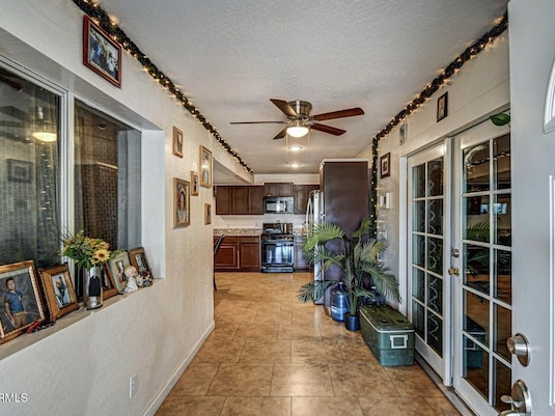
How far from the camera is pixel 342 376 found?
2.54 meters

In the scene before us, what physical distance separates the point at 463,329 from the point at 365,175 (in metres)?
2.47

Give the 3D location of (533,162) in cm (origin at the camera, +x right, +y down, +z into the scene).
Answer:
(61, -11, 70)

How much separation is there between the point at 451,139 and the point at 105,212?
97.8 inches

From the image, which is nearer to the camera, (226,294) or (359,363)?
(359,363)

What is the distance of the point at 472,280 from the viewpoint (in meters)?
2.02

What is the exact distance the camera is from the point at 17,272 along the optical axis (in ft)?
4.18

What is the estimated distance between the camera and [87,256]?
1.53 metres

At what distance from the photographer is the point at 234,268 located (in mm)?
7128

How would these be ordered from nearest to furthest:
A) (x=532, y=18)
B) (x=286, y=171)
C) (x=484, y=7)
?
(x=532, y=18) < (x=484, y=7) < (x=286, y=171)

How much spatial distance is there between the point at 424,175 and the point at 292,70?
153cm

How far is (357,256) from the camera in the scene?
11.6ft

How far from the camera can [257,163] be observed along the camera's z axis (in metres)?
6.25

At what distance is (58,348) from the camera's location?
1.30m

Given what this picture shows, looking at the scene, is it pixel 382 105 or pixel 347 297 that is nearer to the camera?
pixel 382 105

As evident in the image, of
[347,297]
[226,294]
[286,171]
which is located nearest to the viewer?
[347,297]

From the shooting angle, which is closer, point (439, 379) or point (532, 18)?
point (532, 18)

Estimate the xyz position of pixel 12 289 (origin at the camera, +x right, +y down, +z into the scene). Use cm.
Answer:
(-103, 32, 125)

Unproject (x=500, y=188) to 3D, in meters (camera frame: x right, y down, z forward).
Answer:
(1.33, -0.12, 1.76)

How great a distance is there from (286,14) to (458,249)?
1.90 meters

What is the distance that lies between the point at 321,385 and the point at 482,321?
4.24ft

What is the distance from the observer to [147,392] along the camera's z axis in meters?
2.06

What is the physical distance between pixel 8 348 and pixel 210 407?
4.85 ft
